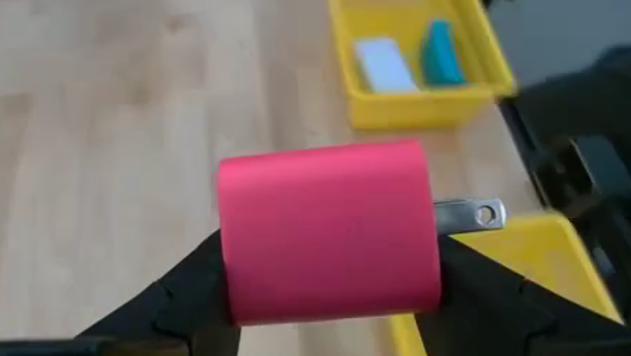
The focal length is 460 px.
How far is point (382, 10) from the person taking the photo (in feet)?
1.335

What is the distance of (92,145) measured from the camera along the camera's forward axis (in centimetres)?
32.6

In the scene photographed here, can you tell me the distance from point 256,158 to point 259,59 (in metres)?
0.309

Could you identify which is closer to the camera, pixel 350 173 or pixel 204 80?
pixel 350 173

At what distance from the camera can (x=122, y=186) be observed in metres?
0.314

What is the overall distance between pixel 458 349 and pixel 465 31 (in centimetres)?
33.5

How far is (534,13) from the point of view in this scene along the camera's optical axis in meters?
1.194

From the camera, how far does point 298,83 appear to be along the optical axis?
14.68 inches

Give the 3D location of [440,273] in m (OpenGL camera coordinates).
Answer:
(0.022, -0.017, -0.084)

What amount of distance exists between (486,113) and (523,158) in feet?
0.154

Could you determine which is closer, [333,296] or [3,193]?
[333,296]

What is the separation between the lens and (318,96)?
1.209 ft

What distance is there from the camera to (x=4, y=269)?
27.8 centimetres

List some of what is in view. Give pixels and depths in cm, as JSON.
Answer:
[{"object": "pink-red charger block", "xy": [328, 232], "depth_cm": 8.4}]

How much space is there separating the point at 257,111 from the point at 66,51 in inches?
6.85

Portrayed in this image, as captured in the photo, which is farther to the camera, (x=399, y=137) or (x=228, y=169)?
(x=399, y=137)

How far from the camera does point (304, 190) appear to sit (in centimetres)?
8.4

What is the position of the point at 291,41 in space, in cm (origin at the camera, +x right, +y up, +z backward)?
(-2.1, 12.0, -39.4)
